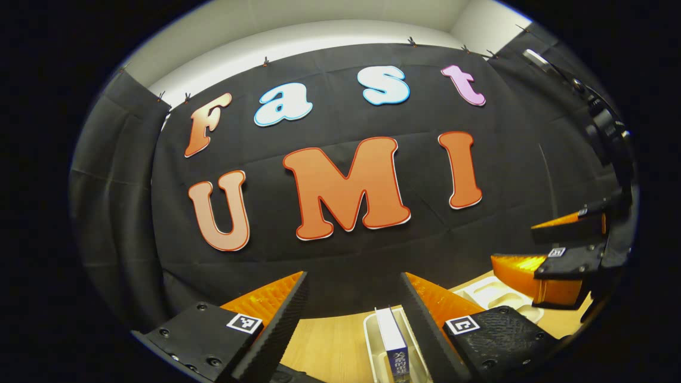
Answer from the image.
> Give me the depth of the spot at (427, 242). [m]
0.600
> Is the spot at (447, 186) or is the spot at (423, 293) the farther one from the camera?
spot at (447, 186)
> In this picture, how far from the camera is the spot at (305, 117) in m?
0.625
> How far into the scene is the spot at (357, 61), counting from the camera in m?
0.635
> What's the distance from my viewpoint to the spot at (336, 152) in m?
0.608
